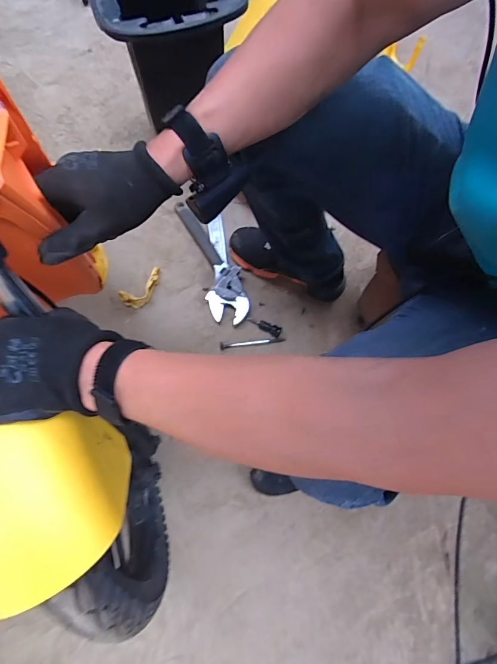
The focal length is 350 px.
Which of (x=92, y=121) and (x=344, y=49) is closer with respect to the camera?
(x=344, y=49)

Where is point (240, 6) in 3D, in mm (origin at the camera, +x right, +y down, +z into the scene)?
(-13, -519, 564)

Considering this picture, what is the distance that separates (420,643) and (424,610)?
0.049m

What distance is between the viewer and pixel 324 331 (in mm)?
776

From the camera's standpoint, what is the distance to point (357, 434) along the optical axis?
184mm

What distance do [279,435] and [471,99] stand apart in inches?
46.73

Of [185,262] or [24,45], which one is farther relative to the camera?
[24,45]

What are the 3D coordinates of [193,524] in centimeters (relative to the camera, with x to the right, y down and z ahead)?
(-10.0, 35.3, 64.7)

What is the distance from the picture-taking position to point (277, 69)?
0.967 feet

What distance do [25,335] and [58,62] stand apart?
3.700ft

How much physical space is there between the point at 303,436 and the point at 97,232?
0.248 metres

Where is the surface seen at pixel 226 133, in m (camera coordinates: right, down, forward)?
(-0.020, -0.177, 0.315)

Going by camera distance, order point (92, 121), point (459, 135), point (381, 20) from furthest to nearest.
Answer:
point (92, 121)
point (459, 135)
point (381, 20)

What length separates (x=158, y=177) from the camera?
309 mm

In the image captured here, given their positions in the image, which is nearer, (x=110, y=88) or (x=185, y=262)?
(x=185, y=262)

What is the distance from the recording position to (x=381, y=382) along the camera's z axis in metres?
0.191

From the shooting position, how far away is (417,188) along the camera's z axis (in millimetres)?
444

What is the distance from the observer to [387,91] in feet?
1.332

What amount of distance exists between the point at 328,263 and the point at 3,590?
2.055ft

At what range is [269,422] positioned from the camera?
0.200m

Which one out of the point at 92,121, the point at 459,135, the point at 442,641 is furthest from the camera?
the point at 92,121

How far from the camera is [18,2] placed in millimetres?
1074

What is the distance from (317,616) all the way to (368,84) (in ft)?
2.619
